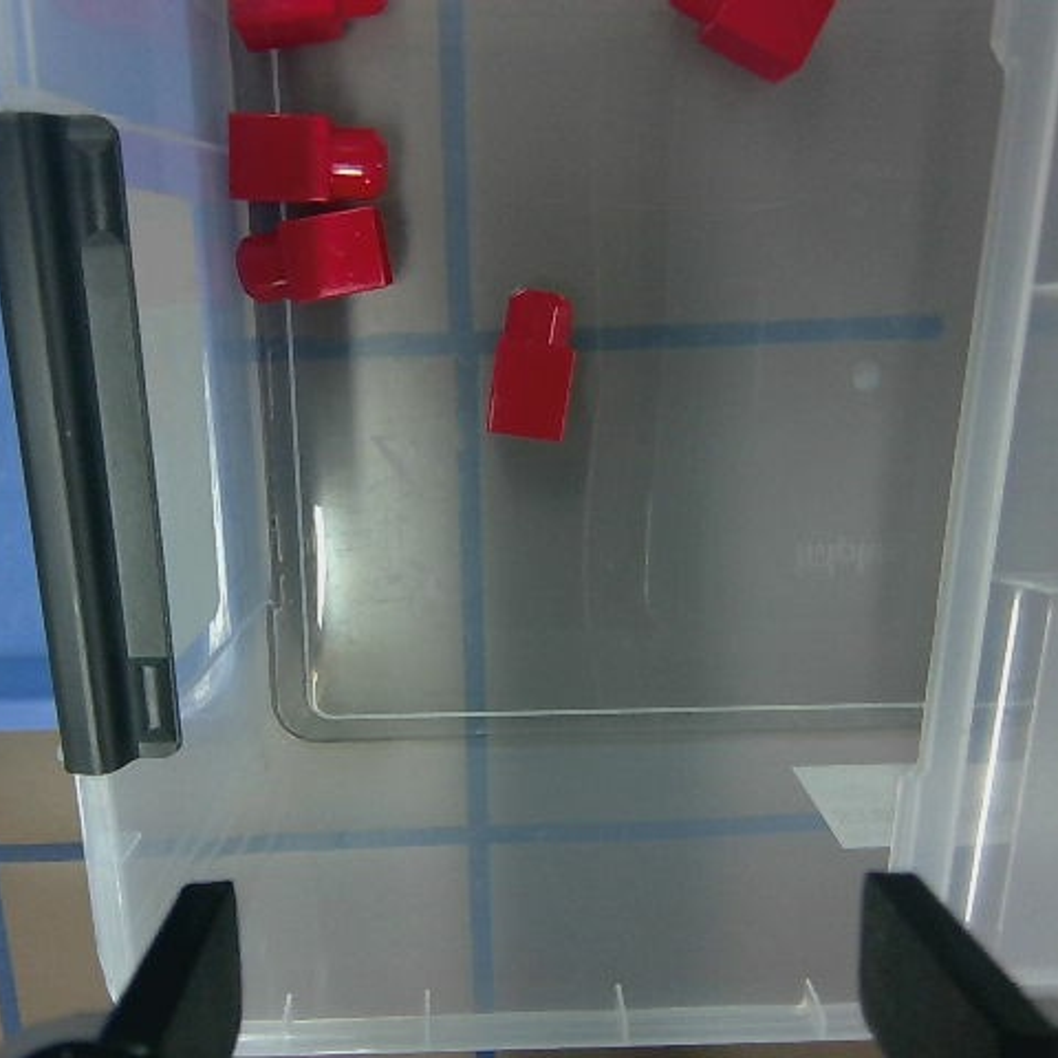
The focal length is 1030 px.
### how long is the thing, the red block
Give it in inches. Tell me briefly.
It measures roughly 2.3in.

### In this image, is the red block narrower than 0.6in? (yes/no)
No.

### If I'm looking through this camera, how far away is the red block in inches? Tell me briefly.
The depth is 16.2in.

